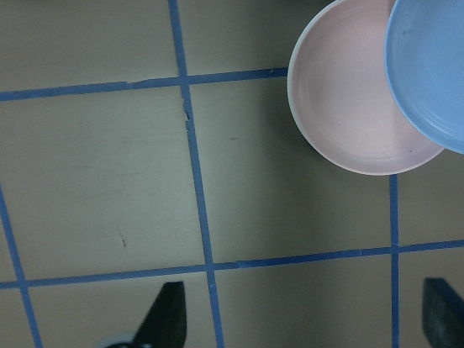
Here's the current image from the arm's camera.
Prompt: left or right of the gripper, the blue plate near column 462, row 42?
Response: Right, judging by the image.

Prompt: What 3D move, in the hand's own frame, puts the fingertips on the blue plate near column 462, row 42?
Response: It's 17.6 cm right, 13.6 cm up and 24.5 cm forward.

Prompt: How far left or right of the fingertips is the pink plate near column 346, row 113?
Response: For the pink plate near column 346, row 113: 7.4 cm right.

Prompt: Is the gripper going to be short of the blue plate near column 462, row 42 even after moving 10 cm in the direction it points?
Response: yes

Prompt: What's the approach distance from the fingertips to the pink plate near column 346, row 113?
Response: About 30.9 cm, forward only.

